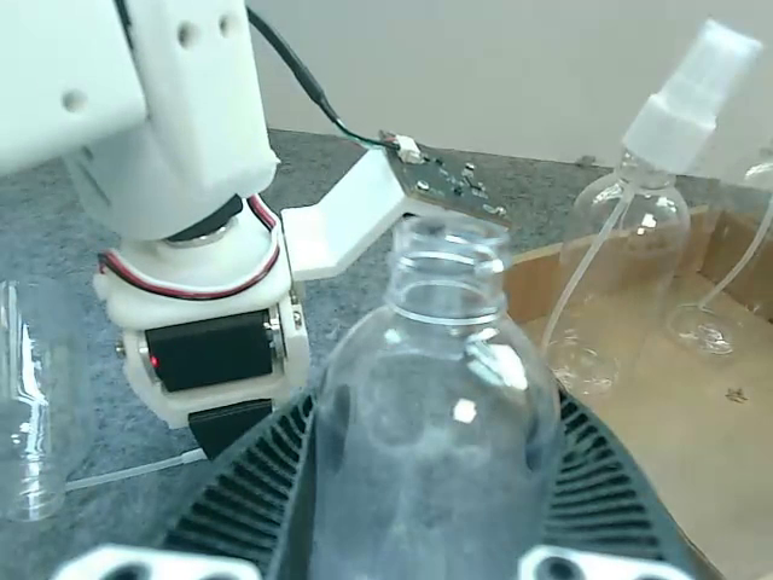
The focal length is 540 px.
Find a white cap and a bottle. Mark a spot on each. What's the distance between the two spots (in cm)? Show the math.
White cap: at (669, 132), depth ~ 16.8 cm
Bottle: at (629, 220), depth ~ 19.1 cm
Difference across the image ~ 2.4 cm
Depth difference = 19.1 - 16.8 = 2.3 cm
Total distance = sqrt(difference across the image**2 + depth difference**2) = sqrt(2.4**2 + 2.3**2) = 3.3 cm
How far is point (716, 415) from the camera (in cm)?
23.6
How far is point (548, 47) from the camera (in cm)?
37.7
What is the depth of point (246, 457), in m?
0.095
